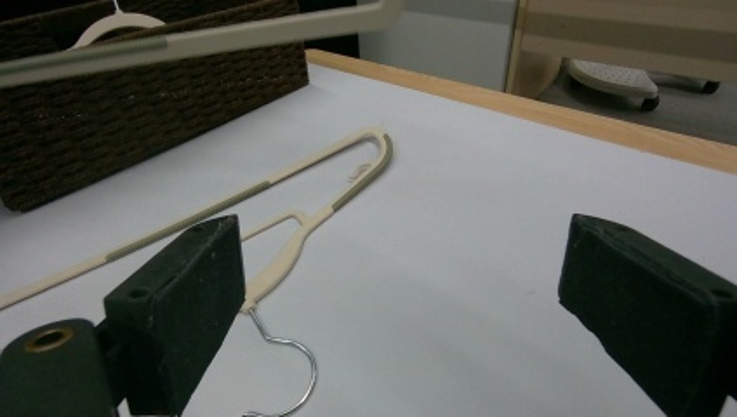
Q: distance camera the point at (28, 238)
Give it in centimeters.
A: 33.4 cm
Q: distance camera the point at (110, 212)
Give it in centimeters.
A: 35.4 cm
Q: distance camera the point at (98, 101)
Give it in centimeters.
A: 36.8 cm
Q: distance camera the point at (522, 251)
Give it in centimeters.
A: 27.8 cm
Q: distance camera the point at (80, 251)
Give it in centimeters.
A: 31.7 cm
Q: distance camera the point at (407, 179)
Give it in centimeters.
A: 35.6 cm
